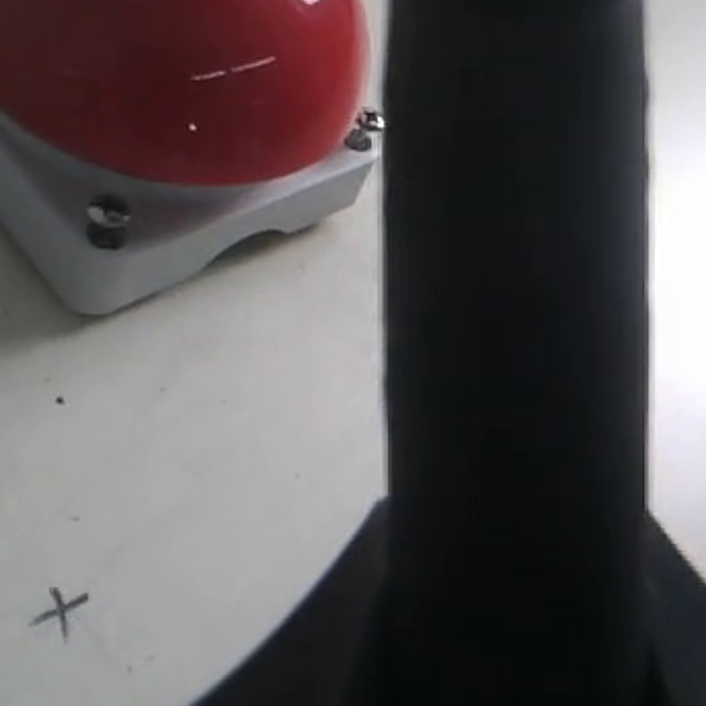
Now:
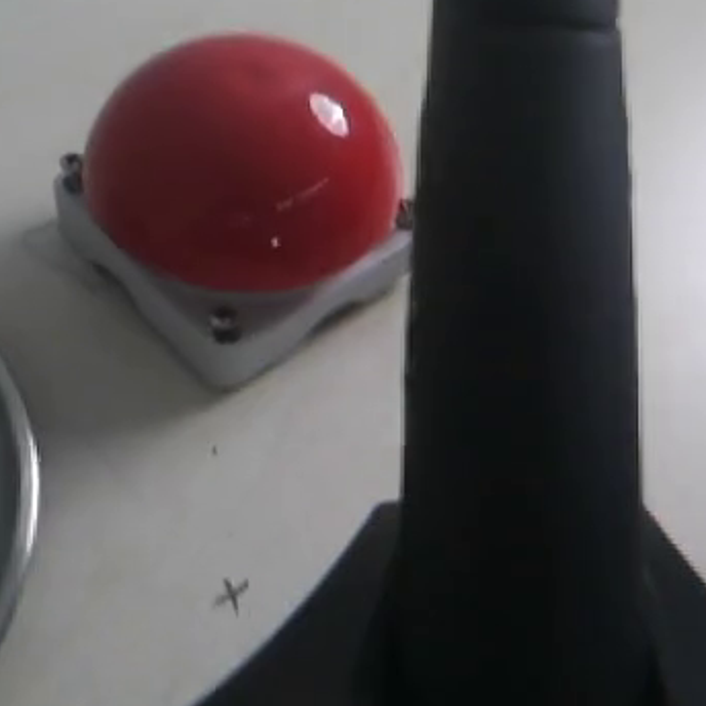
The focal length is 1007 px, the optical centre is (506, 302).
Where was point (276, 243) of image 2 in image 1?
[194, 127]
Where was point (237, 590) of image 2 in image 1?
[68, 604]
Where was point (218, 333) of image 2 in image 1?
[97, 234]
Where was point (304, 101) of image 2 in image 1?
out of view
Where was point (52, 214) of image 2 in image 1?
out of view
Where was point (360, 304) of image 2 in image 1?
[280, 237]
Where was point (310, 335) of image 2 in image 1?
[212, 266]
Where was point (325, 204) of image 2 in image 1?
[274, 85]
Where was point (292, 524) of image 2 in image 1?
[161, 514]
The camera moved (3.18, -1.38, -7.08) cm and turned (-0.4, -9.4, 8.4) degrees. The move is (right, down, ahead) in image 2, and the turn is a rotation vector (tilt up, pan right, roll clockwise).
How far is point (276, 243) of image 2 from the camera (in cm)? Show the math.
Same point in image 1: (194, 127)
Lens distortion: small
Corrected for the turn = (194, 127) rotated by (0.4, 9.4, -8.4) degrees = (345, 160)
Disparity in y = 160 - 243 = -83 px
Pixels from centre = 160 - 302 = -142 px
Depth = (focal length * move down - pixels from centre * move ahead) / disparity = (1007 * (-1.38) - (-142) * (-7.08)) / (-83) = (-1389.66 - 1005.36) / (-83) = -2395.02 / (-83) = 28.9 cm
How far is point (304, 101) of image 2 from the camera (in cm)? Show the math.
Same point in image 1: out of view, so can't triangulate
Depth by eye ≈ 28.7 cm
